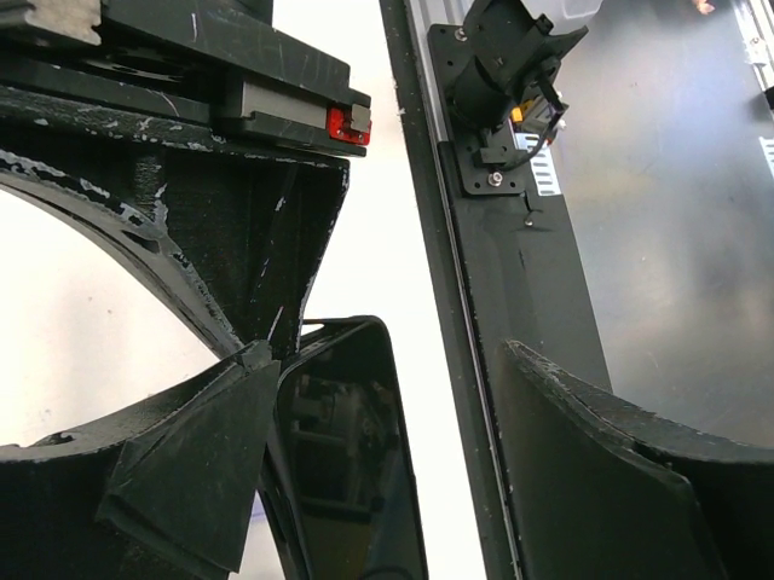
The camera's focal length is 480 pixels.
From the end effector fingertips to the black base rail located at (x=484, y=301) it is 30.6 cm.
